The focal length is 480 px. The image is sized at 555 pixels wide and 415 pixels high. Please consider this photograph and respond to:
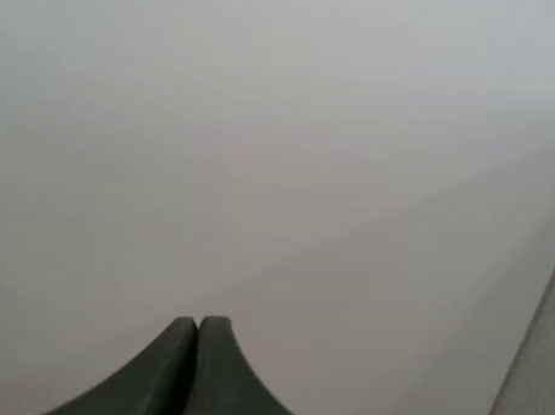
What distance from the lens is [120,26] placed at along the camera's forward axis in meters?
0.412

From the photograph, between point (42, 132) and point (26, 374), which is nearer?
point (42, 132)

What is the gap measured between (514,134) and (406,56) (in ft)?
0.461

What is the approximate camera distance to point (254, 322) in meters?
0.538

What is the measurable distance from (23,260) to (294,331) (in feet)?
1.002

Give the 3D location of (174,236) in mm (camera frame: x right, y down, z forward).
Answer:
(-108, 30, 491)

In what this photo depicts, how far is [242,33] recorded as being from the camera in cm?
42.5

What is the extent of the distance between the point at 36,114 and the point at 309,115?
25.9 centimetres

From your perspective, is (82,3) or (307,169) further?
(307,169)

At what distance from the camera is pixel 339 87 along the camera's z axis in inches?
17.75

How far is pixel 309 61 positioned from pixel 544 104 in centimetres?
23.8

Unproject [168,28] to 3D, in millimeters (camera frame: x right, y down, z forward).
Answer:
(-98, -160, 417)

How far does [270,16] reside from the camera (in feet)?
1.383

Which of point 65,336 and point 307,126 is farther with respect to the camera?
point 65,336

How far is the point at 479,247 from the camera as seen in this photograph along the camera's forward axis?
52.8cm

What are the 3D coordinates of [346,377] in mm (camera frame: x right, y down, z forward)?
(83, 206, 576)

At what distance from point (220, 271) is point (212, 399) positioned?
1.455 ft

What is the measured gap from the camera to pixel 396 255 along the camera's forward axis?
1.714 ft

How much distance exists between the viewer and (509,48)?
45.3 cm

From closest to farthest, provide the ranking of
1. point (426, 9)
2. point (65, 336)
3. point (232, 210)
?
point (426, 9) < point (232, 210) < point (65, 336)

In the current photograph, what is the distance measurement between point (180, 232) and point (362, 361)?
269 mm

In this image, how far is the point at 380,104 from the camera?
461 mm

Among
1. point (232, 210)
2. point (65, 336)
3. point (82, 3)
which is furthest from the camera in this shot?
point (65, 336)
